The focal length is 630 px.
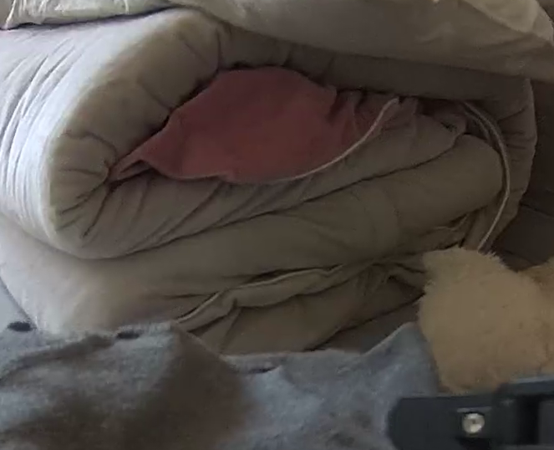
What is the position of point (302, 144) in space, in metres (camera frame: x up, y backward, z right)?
(0.056, -0.431, 0.018)

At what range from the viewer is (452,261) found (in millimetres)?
442

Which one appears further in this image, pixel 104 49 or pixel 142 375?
pixel 104 49

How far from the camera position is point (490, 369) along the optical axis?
37.3cm

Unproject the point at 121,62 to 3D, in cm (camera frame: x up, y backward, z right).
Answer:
(10.8, -38.8, -9.7)

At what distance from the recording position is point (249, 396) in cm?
23.0

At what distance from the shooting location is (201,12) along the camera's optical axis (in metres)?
0.404

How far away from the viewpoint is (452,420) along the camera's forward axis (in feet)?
0.535

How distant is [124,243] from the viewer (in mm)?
403

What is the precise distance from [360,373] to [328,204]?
248 mm

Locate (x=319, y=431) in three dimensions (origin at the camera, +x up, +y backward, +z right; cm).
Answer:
(-6.9, -20.3, 1.5)

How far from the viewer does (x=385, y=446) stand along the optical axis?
0.640 ft

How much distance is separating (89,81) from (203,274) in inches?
6.05

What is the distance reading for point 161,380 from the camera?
21.0cm

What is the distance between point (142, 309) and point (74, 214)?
0.269 ft

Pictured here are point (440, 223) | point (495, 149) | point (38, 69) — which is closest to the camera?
point (38, 69)

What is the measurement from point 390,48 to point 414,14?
0.049m

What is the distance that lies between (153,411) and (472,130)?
21.07 inches

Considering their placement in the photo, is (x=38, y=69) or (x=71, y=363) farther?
(x=38, y=69)

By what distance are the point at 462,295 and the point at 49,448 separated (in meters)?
0.302

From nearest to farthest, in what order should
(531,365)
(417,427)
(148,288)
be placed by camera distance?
(417,427) → (531,365) → (148,288)

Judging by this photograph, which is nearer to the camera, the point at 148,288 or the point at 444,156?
the point at 148,288

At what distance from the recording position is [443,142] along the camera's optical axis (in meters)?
0.575
